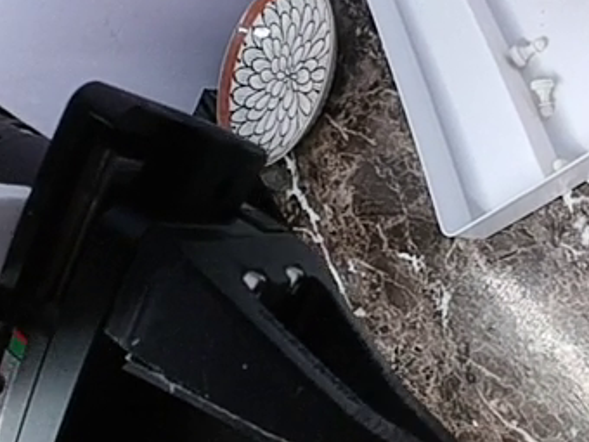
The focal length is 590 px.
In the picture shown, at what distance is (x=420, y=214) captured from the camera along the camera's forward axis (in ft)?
1.483

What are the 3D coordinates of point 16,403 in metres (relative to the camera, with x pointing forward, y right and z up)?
(0.105, -0.055, -0.036)

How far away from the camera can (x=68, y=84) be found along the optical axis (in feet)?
2.331

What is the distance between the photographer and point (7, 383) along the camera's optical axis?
10.7 centimetres

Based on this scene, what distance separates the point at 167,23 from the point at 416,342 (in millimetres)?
501

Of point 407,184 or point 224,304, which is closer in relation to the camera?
point 224,304

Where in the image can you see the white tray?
(482, 54)

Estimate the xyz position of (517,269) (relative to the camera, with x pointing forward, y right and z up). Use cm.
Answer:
(37.6, 14.8, -3.3)

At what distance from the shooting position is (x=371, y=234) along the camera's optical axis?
0.495 m

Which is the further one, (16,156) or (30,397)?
(16,156)

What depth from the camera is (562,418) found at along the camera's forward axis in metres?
0.332

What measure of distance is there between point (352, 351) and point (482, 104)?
0.327m

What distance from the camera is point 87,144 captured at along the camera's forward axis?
102 millimetres

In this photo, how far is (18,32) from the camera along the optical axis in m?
0.634

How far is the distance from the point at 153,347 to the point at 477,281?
342 millimetres

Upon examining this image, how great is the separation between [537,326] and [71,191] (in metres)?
0.329

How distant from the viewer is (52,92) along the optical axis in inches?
27.85

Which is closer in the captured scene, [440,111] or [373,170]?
[440,111]
